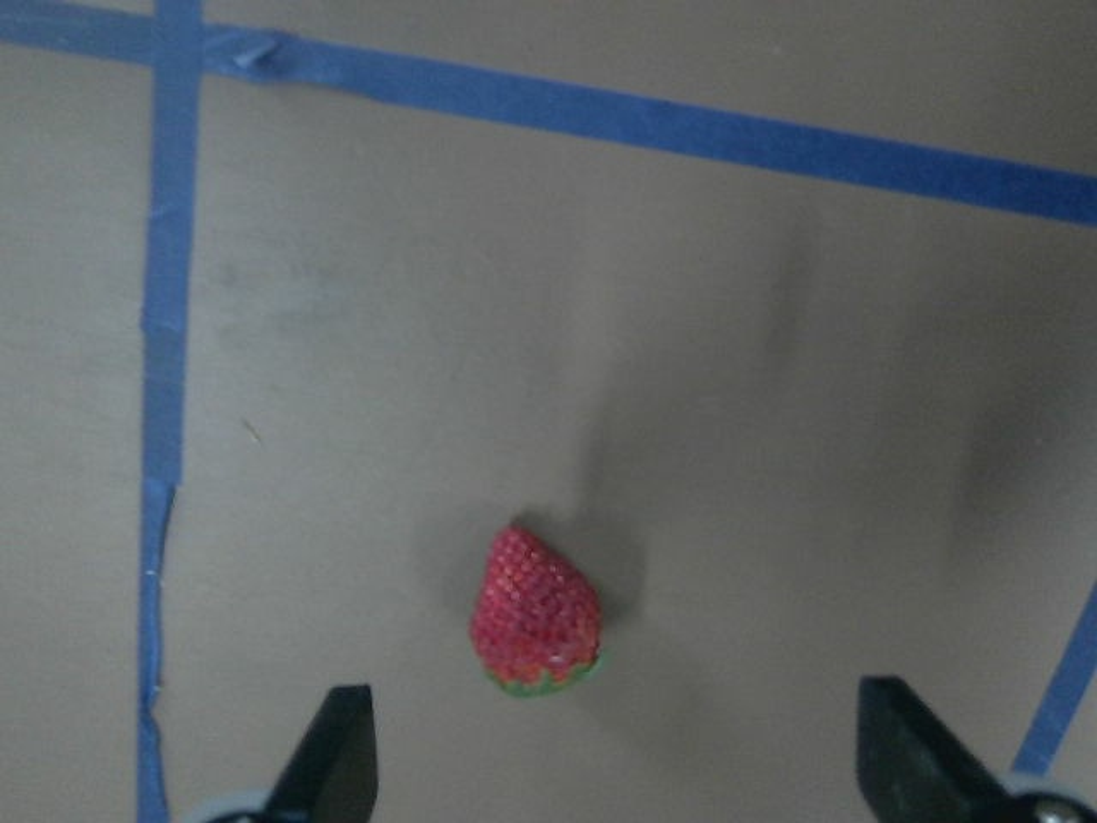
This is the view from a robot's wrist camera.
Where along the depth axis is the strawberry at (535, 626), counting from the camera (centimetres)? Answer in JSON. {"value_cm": 17.8}
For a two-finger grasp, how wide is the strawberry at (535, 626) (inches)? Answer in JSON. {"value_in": 1.2}
